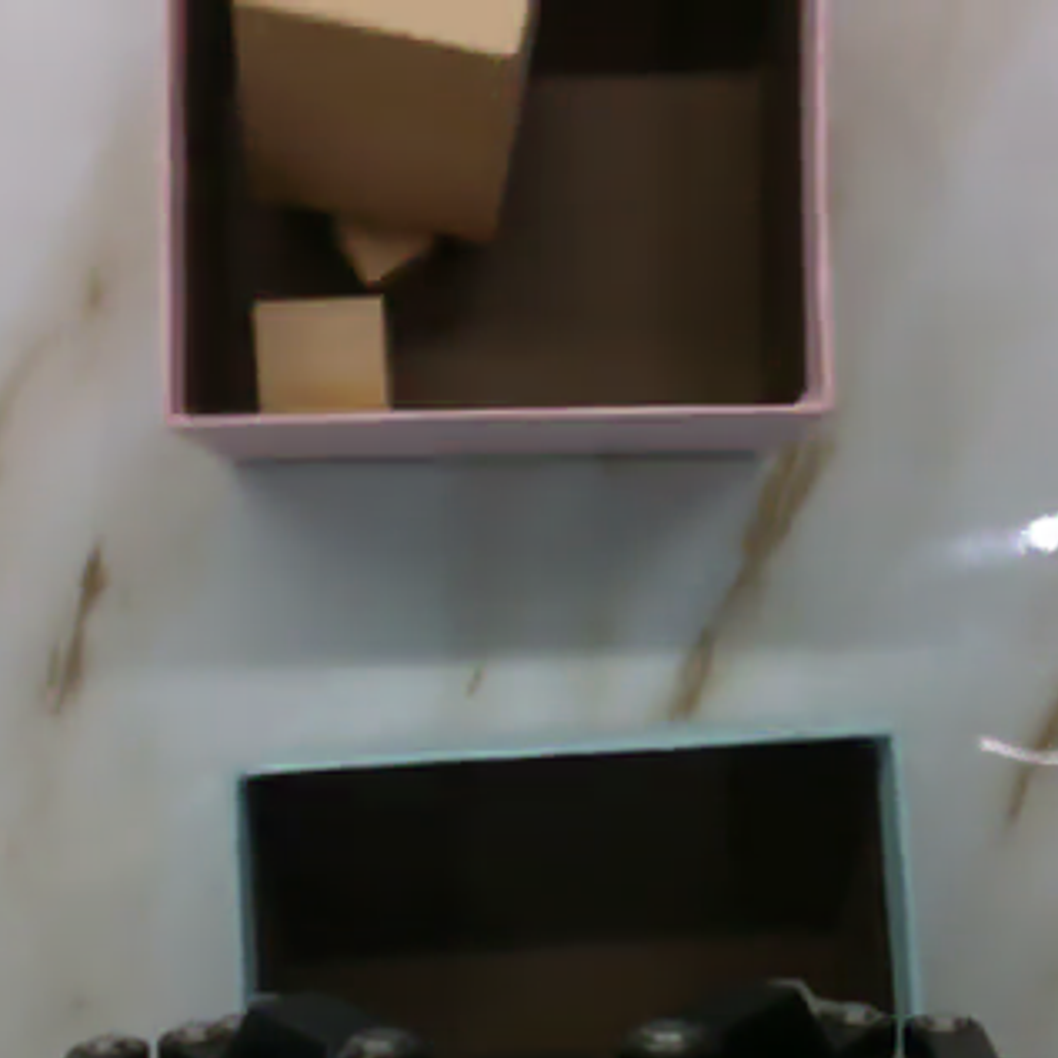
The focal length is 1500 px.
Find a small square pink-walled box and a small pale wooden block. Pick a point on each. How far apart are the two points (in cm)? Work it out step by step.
Small square pink-walled box: pixel (612, 335), depth ≈ 39.3 cm
Small pale wooden block: pixel (322, 335), depth ≈ 36.0 cm
Offset in the image plane ≈ 7.1 cm
Depth offset = 39.3 - 36.0 = 3.3 cm
Distance = √(offset in the image plane² + depth offset²) = √(7.1² + 3.3²) = 7.8 cm
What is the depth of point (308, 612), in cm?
38.9
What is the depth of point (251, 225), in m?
0.39
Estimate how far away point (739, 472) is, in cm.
39.5
